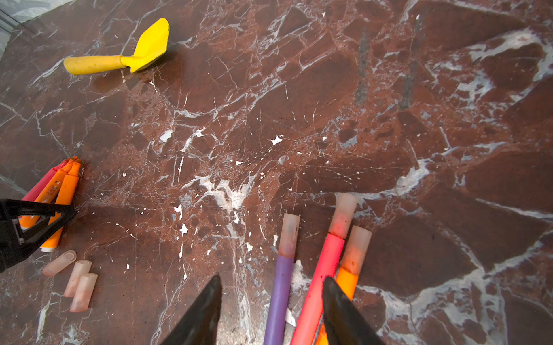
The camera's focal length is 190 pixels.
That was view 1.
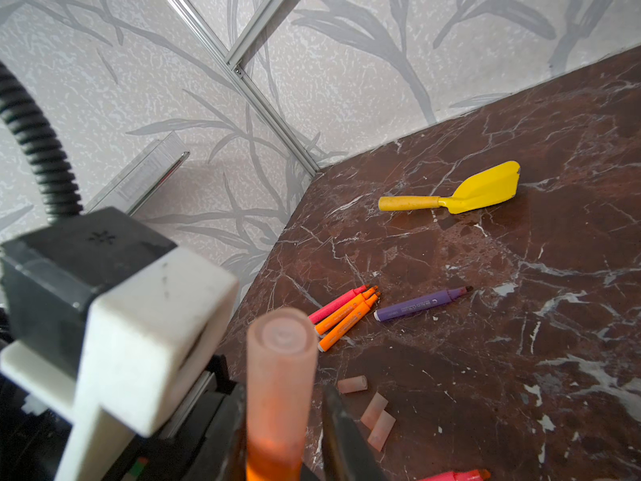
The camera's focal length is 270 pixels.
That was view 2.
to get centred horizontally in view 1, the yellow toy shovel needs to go right.
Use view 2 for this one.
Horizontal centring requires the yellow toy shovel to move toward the left.
